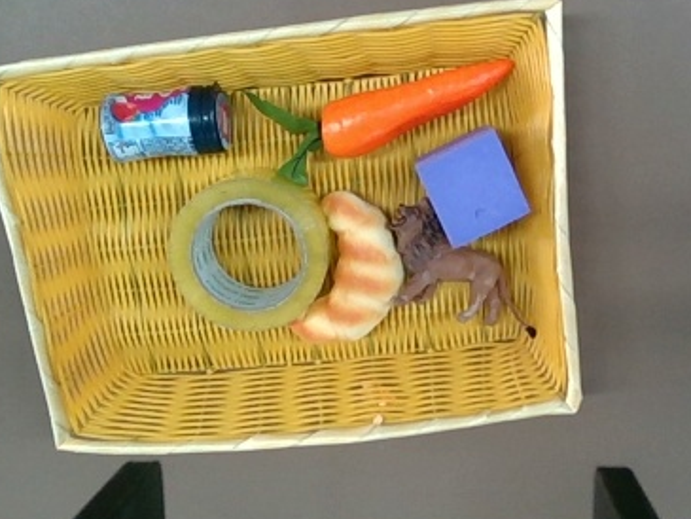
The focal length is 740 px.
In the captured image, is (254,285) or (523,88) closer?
(523,88)

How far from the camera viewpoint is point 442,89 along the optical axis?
496 mm

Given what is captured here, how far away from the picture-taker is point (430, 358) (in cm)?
57.6

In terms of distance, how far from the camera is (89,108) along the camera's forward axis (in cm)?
55.7

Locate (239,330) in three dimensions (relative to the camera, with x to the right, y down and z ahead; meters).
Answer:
(-0.074, 0.050, 0.542)

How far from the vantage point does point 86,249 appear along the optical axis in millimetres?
587

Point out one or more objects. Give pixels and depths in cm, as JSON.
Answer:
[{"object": "yellow basket", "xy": [281, 42], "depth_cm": 47.6}]

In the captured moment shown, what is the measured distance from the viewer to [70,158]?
0.57 m

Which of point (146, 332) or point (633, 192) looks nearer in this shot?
point (633, 192)

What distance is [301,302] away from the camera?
53.3 cm

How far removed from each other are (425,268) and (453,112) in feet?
0.38

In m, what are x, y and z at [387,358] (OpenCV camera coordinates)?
(0.034, 0.078, 0.585)

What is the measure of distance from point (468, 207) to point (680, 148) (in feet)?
0.58

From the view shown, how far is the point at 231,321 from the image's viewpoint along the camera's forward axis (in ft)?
1.77

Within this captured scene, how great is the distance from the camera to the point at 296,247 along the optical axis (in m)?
0.57

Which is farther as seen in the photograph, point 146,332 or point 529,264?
point 146,332

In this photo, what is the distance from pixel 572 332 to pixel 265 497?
0.986 ft

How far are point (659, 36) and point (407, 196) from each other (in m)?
0.22
